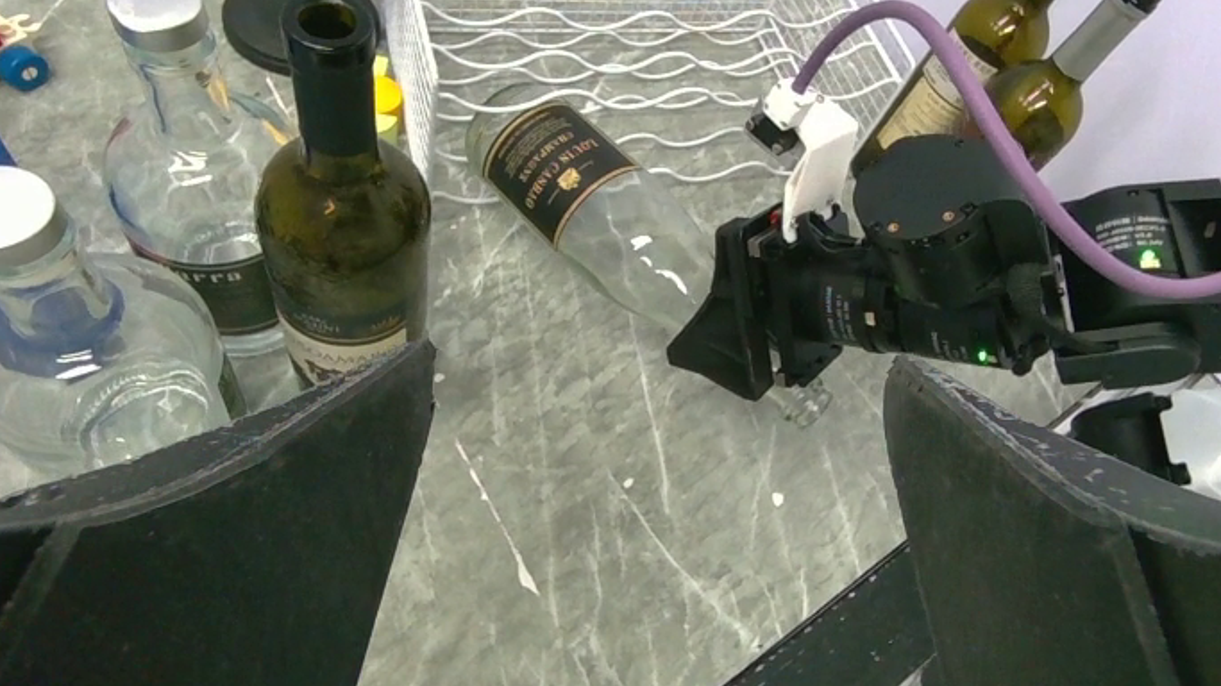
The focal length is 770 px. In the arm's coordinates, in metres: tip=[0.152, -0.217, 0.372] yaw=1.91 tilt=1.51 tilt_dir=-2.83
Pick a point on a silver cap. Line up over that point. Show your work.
Silver cap: pixel (158, 13)
Where the gripper would land: (462, 654)
Offset right in the picture ≈ -0.176 m
Offset up in the picture ≈ 0.185 m
Picture right, in the arm's axes = (cos(yaw), sin(yaw)) = (cos(1.91), sin(1.91)) = (-0.333, 0.943)
Picture up, in the arm's axes = (-sin(yaw), cos(yaw)) = (-0.943, -0.333)
Move = offset right × picture right + offset up × picture up = -0.176 × (-0.333, 0.943) + 0.185 × (-0.943, -0.333) = (-0.116, -0.228) m
Goal = tip + move = (0.152, -0.217) + (-0.116, -0.228) = (0.036, -0.445) m
Length of the move = √((-0.116)² + (-0.228)²) = 0.256 m
Lined up already (within 0.02 m)? 0.256 ≥ 0.02, so no
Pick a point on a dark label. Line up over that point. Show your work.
Dark label: pixel (551, 159)
Where the gripper would land: (462, 654)
Offset right in the picture ≈ -0.004 m
Offset up in the picture ≈ 0.264 m
Picture right, in the arm's axes = (cos(yaw), sin(yaw)) = (cos(1.91), sin(1.91)) = (-0.333, 0.943)
Picture up, in the arm's axes = (-sin(yaw), cos(yaw)) = (-0.943, -0.333)
Move = offset right × picture right + offset up × picture up = -0.004 × (-0.333, 0.943) + 0.264 × (-0.943, -0.333) = (-0.248, -0.092) m
Goal = tip + move = (0.152, -0.217) + (-0.248, -0.092) = (-0.096, -0.309) m
Length of the move = √((-0.248)² + (-0.092)²) = 0.265 m
Lined up already (within 0.02 m)? 0.265 ≥ 0.02, so no
